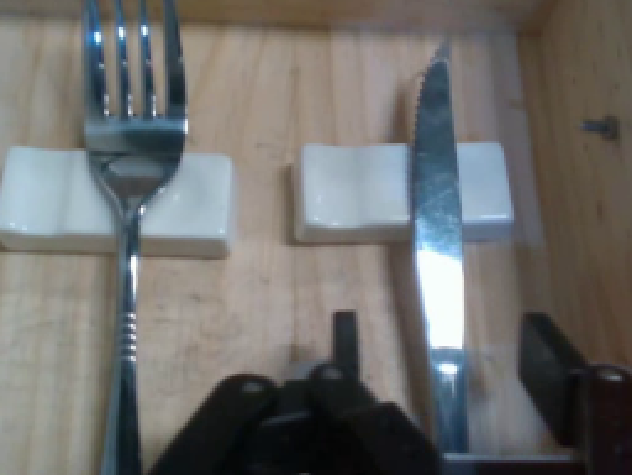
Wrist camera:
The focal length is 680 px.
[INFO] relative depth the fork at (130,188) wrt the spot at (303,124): -3.8 cm
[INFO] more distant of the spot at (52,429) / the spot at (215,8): the spot at (215,8)
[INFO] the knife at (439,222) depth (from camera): 23.4 cm
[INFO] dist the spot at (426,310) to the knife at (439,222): 3.1 cm
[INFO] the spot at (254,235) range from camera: 24.3 cm
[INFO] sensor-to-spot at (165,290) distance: 23.3 cm
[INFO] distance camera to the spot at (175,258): 23.7 cm
